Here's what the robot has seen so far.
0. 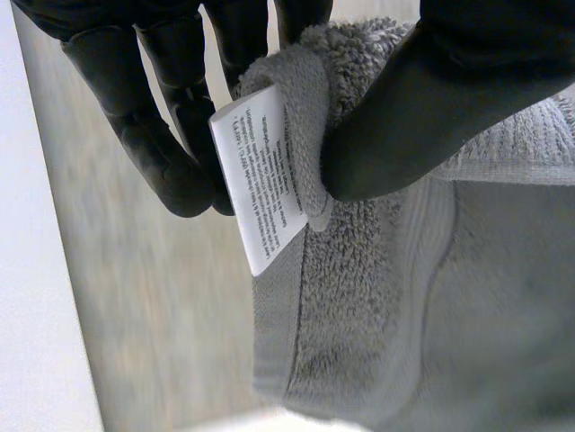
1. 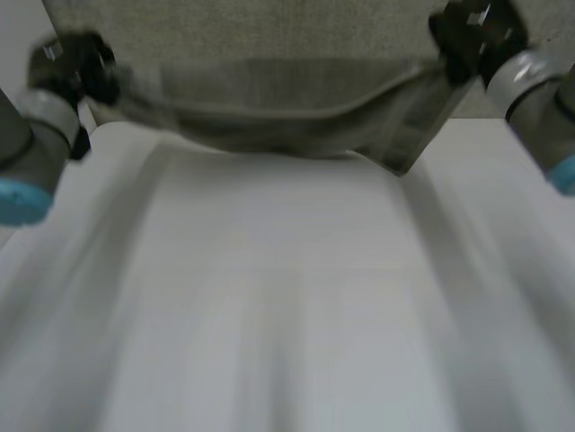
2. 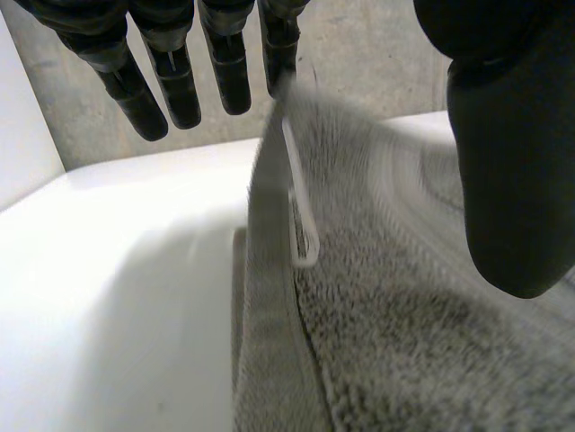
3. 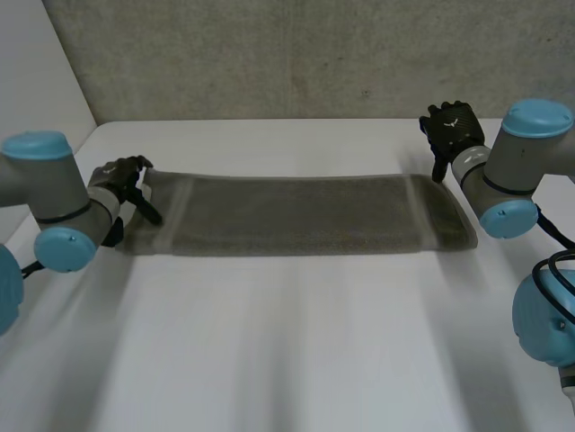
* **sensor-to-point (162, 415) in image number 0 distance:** 52.4 cm
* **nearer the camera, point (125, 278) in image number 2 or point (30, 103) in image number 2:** Point (125, 278) in image number 2
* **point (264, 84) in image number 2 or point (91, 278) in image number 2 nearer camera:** Point (91, 278) in image number 2
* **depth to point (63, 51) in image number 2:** 45.3 cm
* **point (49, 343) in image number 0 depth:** 43.7 cm
